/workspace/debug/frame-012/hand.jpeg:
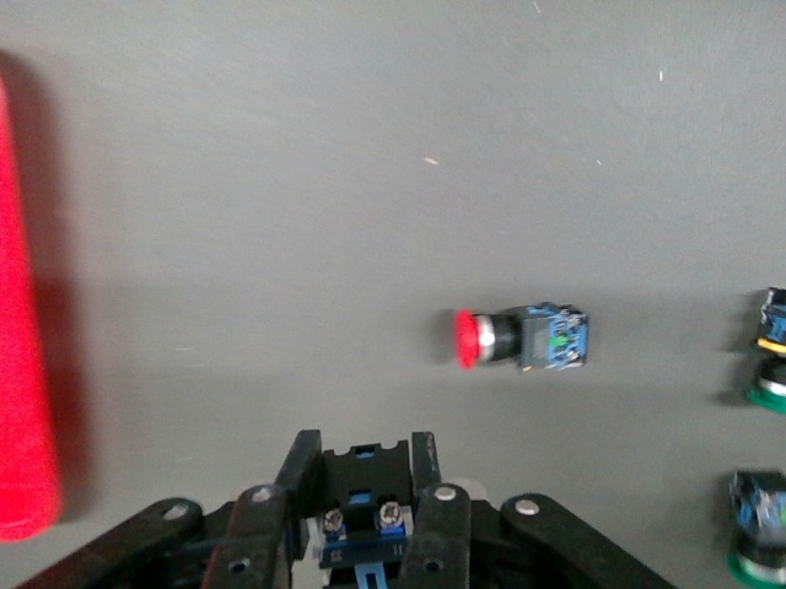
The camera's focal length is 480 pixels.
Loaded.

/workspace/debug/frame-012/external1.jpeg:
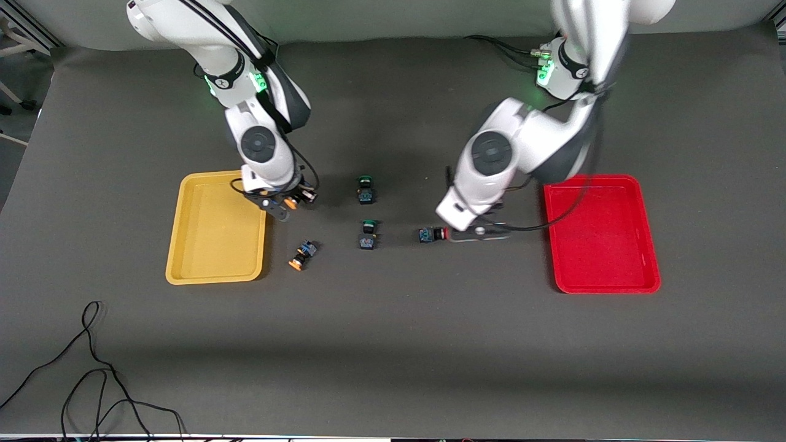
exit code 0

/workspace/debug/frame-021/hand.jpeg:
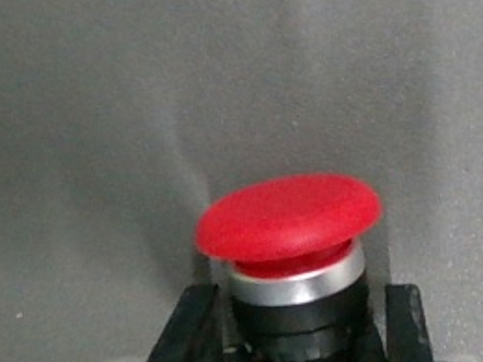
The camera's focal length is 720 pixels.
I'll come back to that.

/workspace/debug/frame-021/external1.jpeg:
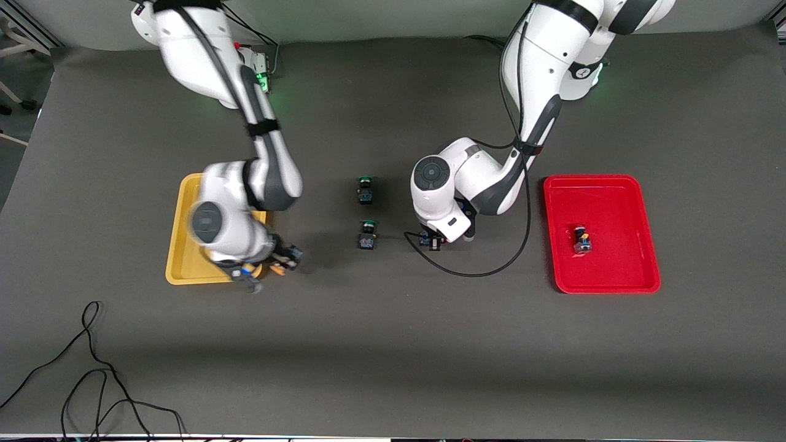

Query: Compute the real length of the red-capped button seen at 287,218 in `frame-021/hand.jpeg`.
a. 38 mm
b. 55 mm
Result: a
